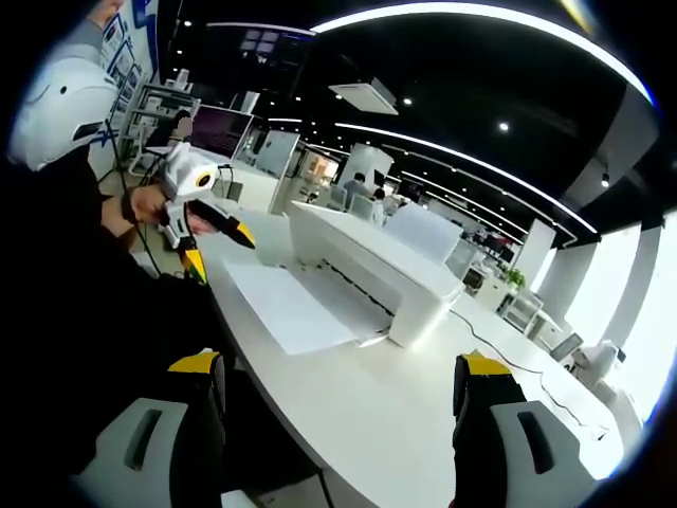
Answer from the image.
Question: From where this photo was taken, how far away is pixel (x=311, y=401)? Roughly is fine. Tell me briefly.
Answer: Depth: 9 in.

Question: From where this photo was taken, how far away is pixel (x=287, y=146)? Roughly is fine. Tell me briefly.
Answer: Depth: 97 in.

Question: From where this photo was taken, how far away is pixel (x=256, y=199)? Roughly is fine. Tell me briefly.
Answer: Depth: 85 in.

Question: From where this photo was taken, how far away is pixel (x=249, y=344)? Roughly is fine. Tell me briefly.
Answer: Depth: 11 in.

